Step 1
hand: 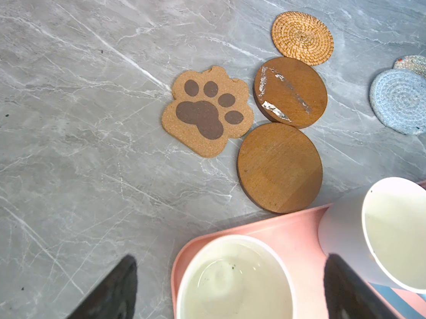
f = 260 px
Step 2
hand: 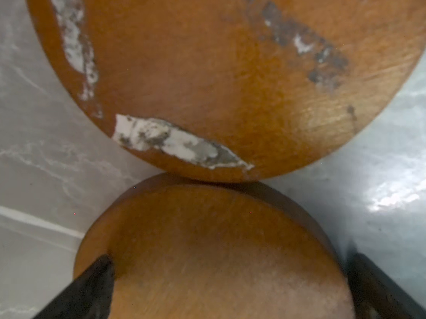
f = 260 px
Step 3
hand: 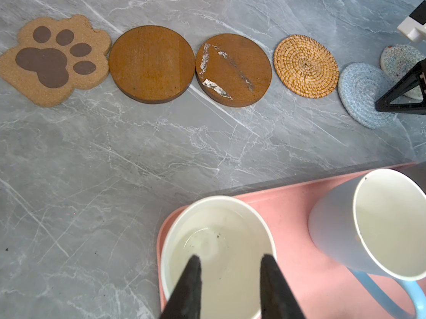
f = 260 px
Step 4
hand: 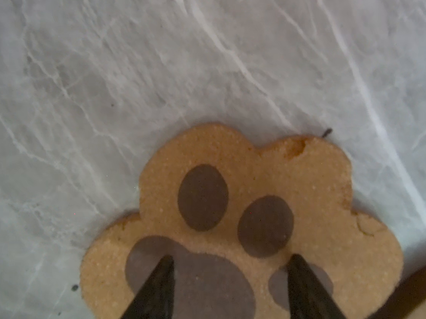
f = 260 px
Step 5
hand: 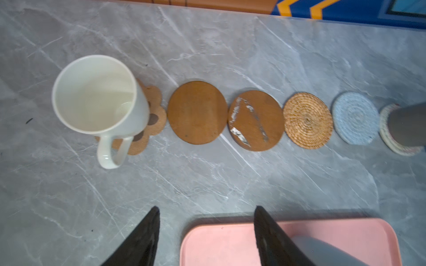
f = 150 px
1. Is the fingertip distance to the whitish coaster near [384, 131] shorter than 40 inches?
Yes
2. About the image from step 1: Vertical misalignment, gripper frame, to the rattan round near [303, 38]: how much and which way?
Up by 0.7 inches
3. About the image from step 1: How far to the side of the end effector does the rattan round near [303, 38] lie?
Right by 4.9 inches
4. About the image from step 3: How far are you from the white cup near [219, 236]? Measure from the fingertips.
7.4 inches
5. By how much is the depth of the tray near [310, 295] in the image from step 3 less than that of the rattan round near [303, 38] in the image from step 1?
5.8 inches
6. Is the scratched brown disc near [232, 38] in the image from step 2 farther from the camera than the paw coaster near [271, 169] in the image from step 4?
No
